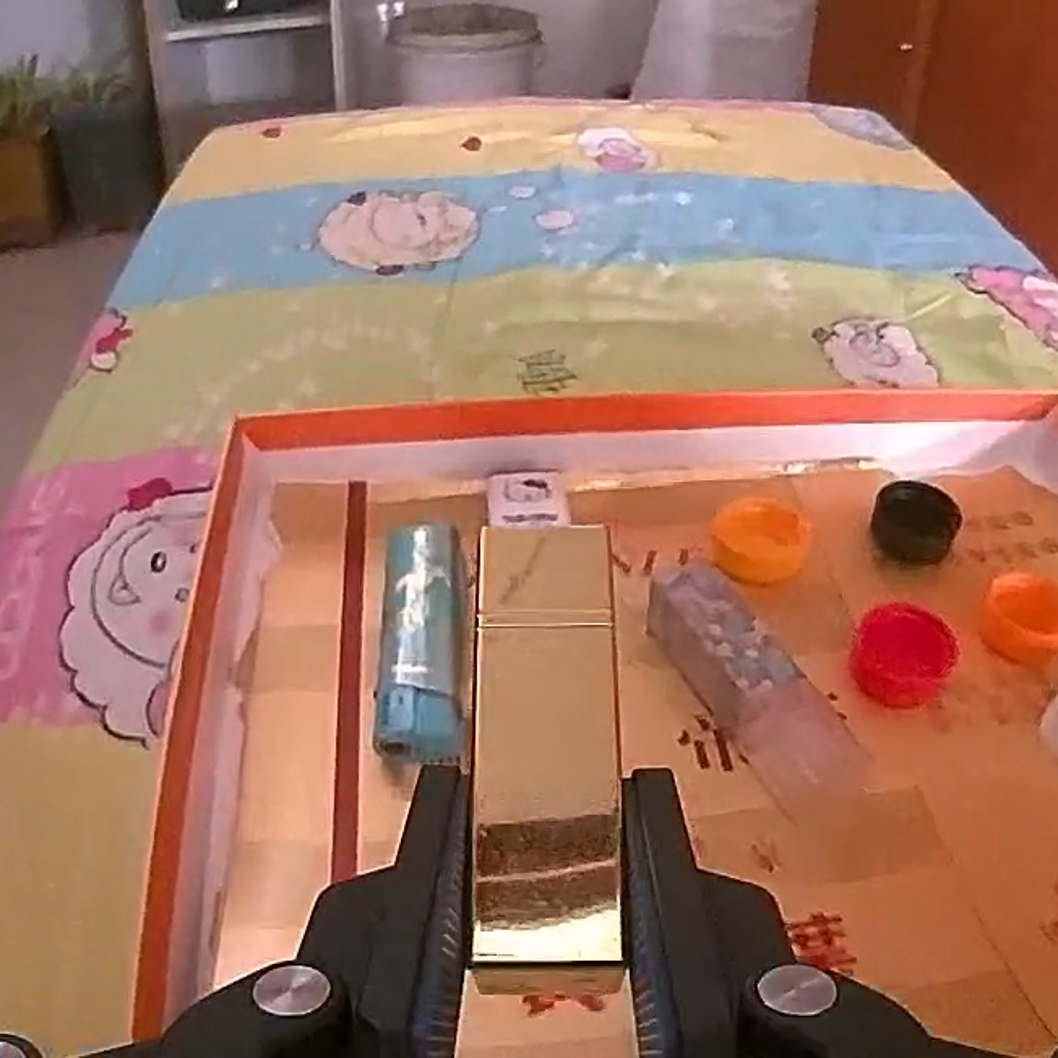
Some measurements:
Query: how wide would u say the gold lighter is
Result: 1.8 cm
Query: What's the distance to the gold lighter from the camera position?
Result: 11.8 cm
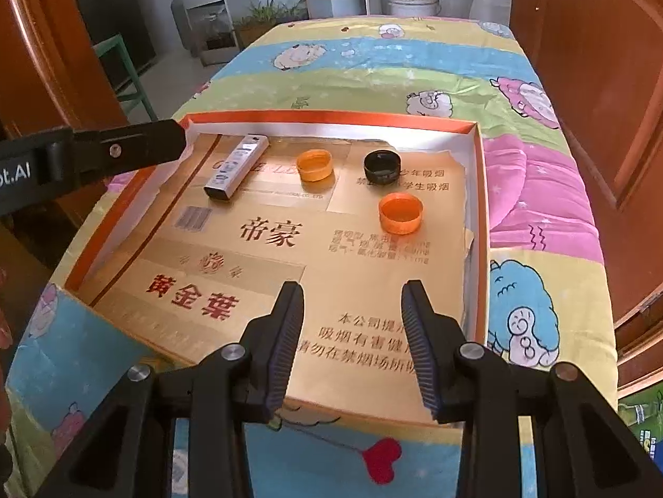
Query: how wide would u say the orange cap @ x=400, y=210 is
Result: 3.0 cm
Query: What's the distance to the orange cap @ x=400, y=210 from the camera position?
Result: 22.9 cm
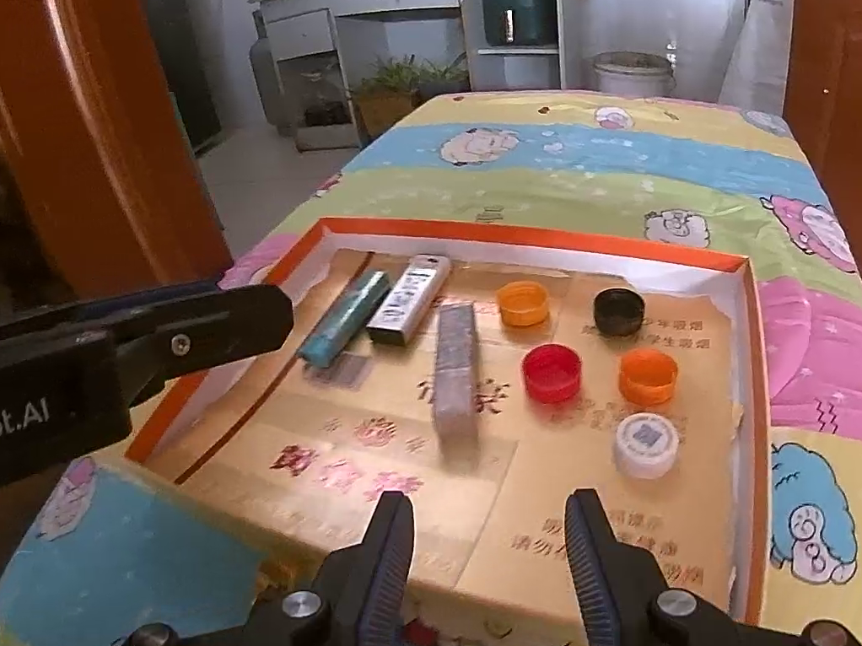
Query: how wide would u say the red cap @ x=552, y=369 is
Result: 3.0 cm
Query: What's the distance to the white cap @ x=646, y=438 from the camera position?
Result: 22.4 cm
